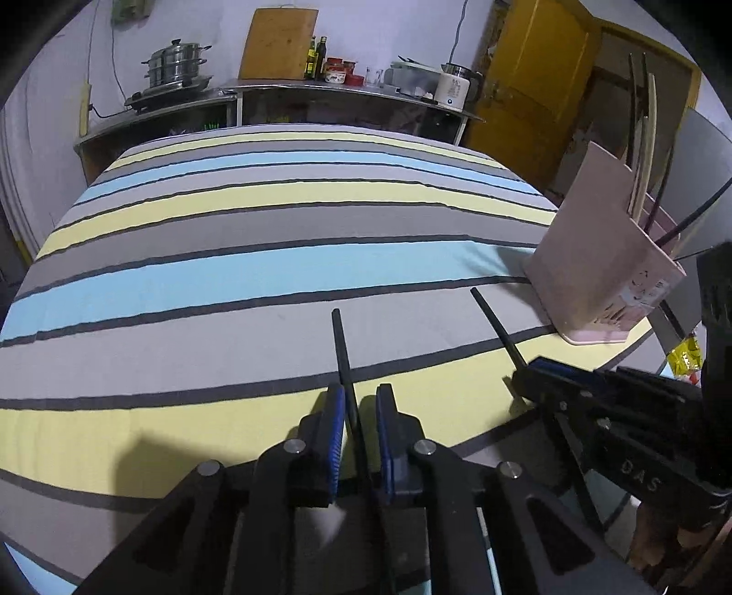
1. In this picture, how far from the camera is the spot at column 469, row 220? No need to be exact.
The distance between the lens and the spot at column 469, row 220 is 26 centimetres.
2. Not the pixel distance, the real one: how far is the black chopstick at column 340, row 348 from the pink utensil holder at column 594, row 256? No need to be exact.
The 3D distance between the black chopstick at column 340, row 348 and the pink utensil holder at column 594, row 256 comes to 19 centimetres.
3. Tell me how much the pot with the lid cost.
Can't tell from the photo.
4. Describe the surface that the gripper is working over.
It is a flat surface covered with a cloth striped in grey, yellow, blue and black.
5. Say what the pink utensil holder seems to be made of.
It seems to be made of plastic.
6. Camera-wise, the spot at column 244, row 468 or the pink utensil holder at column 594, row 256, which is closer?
Weighing the spot at column 244, row 468 against the pink utensil holder at column 594, row 256 for camera distance, the nearer is the spot at column 244, row 468.
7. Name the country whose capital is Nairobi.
Nairobi is the capital of Kenya.
